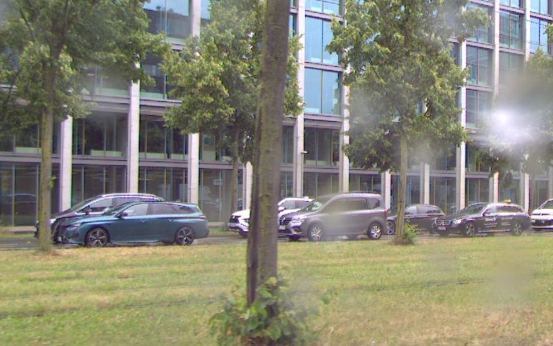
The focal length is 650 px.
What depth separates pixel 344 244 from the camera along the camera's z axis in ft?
60.0

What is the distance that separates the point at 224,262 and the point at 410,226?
27.3 ft

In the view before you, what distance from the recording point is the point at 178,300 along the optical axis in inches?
339

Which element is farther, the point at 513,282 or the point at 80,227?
the point at 80,227

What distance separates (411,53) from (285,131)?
15.4 meters

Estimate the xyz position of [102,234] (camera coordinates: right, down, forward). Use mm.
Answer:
(-5174, 1778, 20169)

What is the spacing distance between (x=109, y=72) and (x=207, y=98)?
11.5 metres

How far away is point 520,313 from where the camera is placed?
719 cm

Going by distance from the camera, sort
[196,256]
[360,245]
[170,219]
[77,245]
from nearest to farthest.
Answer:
1. [196,256]
2. [77,245]
3. [360,245]
4. [170,219]

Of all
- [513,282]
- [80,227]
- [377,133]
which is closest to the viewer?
[513,282]

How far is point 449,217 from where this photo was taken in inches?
1095

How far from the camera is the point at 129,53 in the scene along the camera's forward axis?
626 inches

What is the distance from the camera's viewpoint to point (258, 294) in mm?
5131

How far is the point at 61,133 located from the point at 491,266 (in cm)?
3079

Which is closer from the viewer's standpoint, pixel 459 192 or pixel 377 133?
pixel 377 133

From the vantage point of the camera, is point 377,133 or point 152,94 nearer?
point 377,133

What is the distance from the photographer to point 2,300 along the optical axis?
8631mm

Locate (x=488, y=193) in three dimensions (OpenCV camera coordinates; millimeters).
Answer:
(17862, 1649, 53195)

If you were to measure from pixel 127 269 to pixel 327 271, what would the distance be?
3.58 meters

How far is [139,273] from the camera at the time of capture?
1119cm

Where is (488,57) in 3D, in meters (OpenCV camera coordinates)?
(17.86, -9.35, 53.49)

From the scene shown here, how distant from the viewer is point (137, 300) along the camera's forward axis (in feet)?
27.9

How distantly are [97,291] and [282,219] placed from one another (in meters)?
4.68
